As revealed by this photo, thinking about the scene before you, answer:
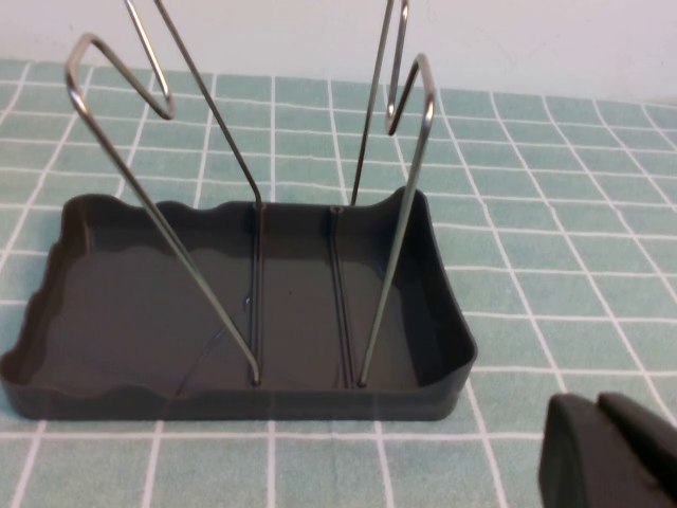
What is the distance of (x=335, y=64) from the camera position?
2.273ft

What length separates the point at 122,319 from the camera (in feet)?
1.381

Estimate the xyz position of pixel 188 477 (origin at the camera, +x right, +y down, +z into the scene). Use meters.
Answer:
(-0.078, 0.111, 0.342)

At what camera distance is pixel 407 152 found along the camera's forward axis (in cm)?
61.9

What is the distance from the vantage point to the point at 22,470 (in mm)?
333

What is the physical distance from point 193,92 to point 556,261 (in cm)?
38.8

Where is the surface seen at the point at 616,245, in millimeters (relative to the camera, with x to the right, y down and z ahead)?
(239, -20, 554)

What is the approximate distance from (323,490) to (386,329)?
123mm

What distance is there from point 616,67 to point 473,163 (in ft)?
0.856

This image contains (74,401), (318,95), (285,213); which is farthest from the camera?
(318,95)

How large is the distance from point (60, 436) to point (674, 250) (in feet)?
1.648

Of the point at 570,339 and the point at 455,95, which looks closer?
the point at 570,339

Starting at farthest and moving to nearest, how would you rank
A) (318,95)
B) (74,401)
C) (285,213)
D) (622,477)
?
(318,95)
(285,213)
(74,401)
(622,477)

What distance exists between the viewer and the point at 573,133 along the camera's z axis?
69.6 cm

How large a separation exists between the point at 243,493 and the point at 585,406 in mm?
268

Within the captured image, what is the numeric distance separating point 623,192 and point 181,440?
18.84 inches

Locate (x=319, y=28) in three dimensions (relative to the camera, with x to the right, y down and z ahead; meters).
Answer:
(-0.017, -0.246, 0.663)

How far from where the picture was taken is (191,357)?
406mm

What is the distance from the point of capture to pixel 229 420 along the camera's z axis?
370mm

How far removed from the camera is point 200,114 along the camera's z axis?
2.039ft

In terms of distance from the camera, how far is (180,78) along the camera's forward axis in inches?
26.25

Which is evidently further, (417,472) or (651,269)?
(651,269)

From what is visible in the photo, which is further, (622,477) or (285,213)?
(285,213)
